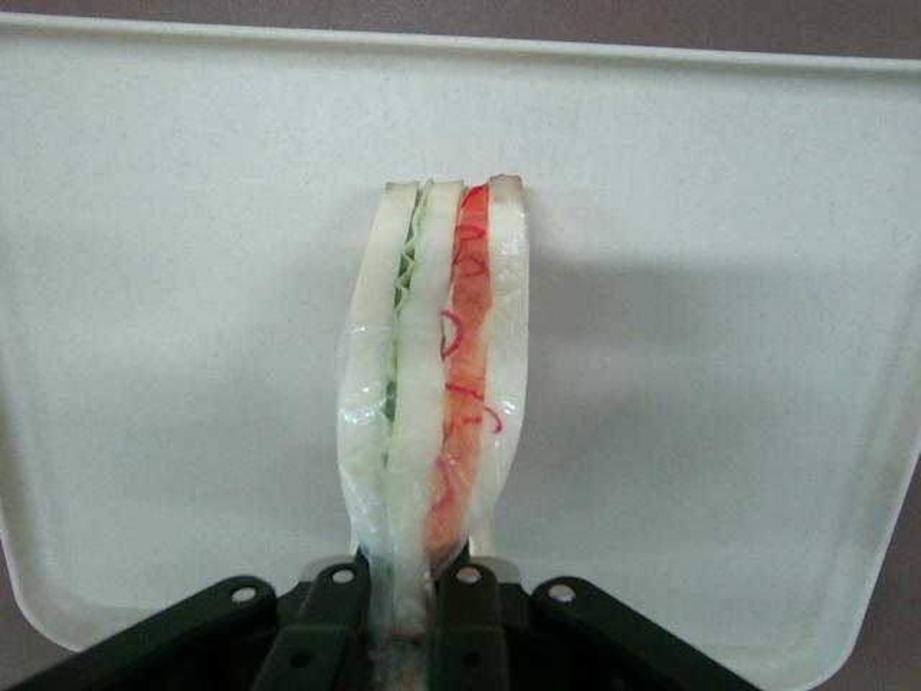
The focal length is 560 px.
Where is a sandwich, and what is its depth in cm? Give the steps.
Pixel: (432, 389)
Endpoints: (337, 429), (519, 435)
Size in pixels = √((519 − 337)² + (435 − 429)²) = 182 px
Physical size ≈ 4.3 cm
Depth = focal length × physical size ÷ size in pixels = 560 × 4.3 ÷ 182 = 13.2 cm
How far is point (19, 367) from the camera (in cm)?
22.8
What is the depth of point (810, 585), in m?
0.25
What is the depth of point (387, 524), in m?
0.12
